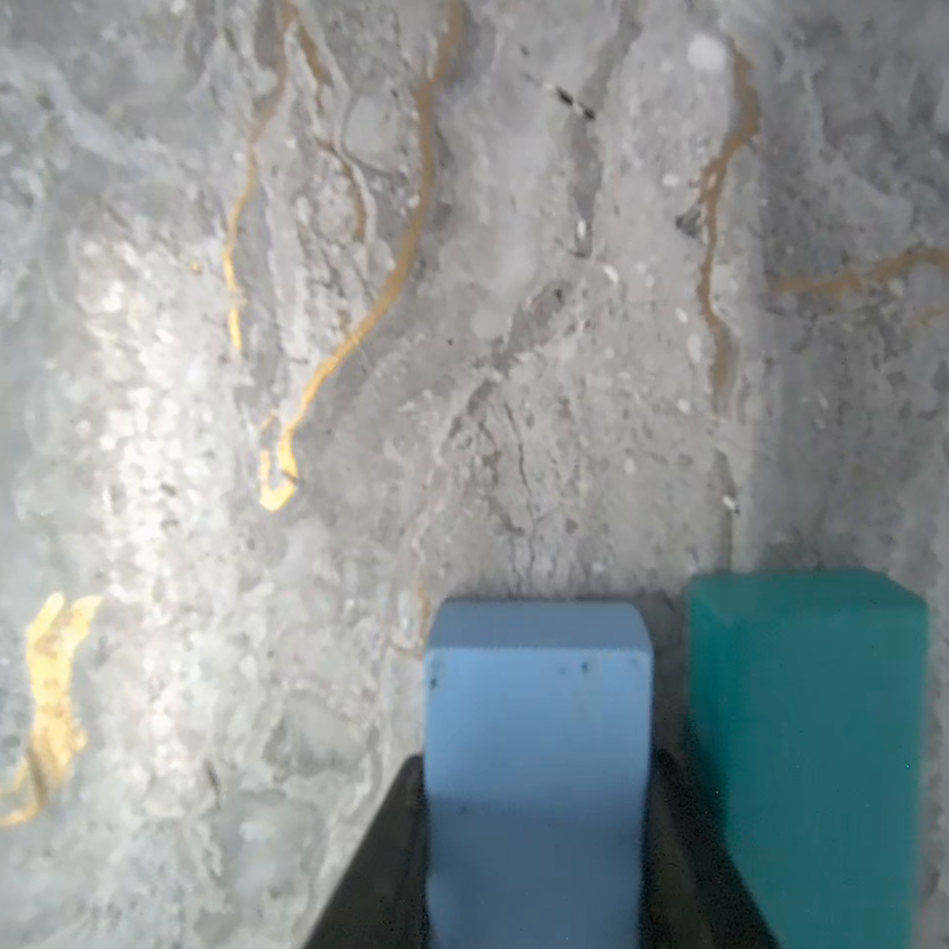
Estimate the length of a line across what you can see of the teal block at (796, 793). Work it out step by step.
Physical span ≈ 2.8 cm
Edge pixels: (706, 793), (918, 793)
Span in the image = 918 - 706 = 212 px
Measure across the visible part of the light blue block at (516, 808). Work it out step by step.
Physical span ≈ 2.6 cm
Edge pixels: (429, 808), (643, 808)
Span in the image = 643 - 429 = 214 px
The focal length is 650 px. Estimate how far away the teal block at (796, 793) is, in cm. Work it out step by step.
Distance from the camera = focal length * physical span / span in the image = 650 * 2.8 / 212 = 8.6 cm
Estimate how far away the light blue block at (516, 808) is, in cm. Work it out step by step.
Distance from the camera = focal length * physical span / span in the image = 650 * 2.6 / 214 = 7.9 cm
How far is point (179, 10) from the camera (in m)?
0.078
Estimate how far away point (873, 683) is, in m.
0.083
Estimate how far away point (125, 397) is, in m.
0.083
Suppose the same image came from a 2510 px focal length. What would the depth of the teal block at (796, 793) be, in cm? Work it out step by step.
Distance from the camera = focal length * physical span / span in the image = 2510 * 2.8 / 212 = 33.2 cm
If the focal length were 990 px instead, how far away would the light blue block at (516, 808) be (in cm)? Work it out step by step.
Distance from the camera = focal length * physical span / span in the image = 990 * 2.6 / 214 = 12.0 cm
